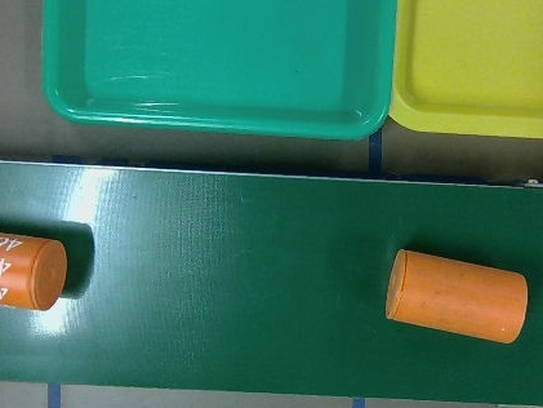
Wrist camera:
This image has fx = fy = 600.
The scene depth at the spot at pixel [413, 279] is 15 in.
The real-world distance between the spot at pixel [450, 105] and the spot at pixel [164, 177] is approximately 9 in.
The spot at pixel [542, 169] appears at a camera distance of 18 in.
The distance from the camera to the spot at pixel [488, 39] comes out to 17 in.
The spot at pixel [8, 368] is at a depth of 17 in.
